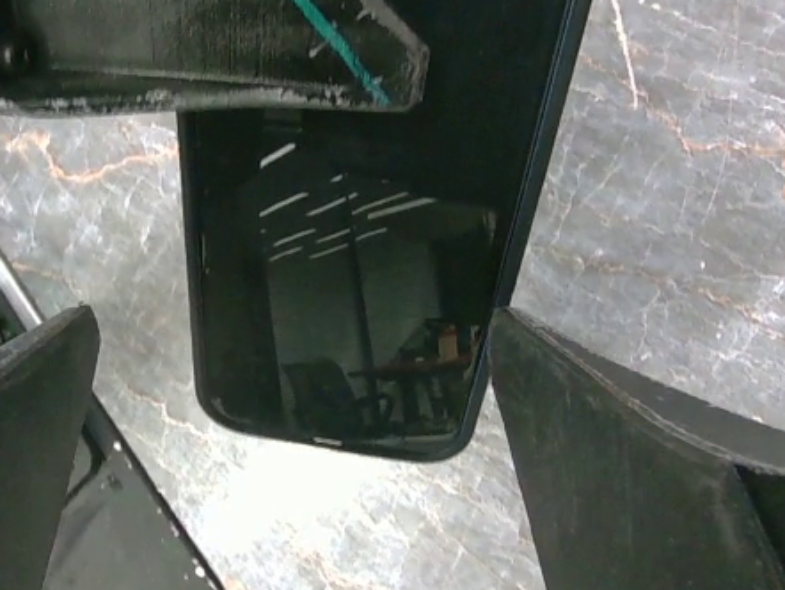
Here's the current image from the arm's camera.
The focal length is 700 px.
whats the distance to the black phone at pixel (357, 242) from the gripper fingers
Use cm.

2.3 centimetres

